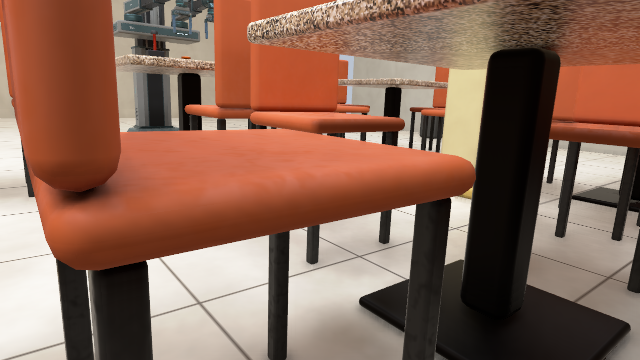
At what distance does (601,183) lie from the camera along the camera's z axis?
3.02 metres

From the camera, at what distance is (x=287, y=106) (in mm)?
1608

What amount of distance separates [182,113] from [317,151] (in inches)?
92.27

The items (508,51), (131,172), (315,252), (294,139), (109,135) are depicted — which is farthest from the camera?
(315,252)

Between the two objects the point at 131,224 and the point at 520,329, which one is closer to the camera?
the point at 131,224

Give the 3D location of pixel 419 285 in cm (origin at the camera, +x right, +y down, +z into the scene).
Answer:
(12.7, 13.5, 50.3)

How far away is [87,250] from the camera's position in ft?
0.75

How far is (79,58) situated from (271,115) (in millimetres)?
1231

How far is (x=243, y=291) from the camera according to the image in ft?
3.78

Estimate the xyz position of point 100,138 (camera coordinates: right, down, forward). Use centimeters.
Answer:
(-12.6, -2.4, 22.7)

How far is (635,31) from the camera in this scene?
65.4 cm

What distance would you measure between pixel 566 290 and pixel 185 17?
2.95 meters

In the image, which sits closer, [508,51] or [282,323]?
[282,323]

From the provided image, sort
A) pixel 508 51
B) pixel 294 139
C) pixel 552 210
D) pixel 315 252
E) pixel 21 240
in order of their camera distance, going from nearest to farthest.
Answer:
pixel 294 139 < pixel 508 51 < pixel 315 252 < pixel 21 240 < pixel 552 210

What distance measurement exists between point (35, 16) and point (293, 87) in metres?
1.44

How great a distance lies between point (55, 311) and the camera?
1.01 meters

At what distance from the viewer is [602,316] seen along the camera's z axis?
1.03 meters

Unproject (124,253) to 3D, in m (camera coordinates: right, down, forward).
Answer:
(-0.120, 0.045, 0.242)

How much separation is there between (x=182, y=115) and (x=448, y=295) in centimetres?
209.3

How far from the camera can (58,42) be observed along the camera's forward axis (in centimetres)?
20.6

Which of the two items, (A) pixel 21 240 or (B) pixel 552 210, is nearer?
(A) pixel 21 240

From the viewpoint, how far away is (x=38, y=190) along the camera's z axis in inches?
12.11

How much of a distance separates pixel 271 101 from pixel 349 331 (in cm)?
93.8
